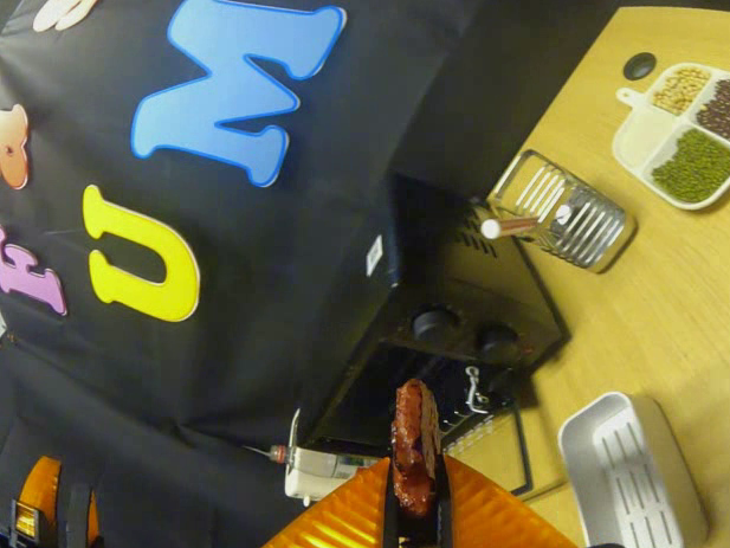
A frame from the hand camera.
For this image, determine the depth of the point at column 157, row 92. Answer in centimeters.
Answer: About 47.6 cm.
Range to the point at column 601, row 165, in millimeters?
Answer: About 334 mm.
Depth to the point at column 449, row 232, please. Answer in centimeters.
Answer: About 35.5 cm.
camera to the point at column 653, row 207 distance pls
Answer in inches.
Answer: About 10.1 in.
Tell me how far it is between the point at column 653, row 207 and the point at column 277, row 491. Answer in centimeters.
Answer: About 107.0 cm.
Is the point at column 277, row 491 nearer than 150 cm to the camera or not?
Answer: Yes.
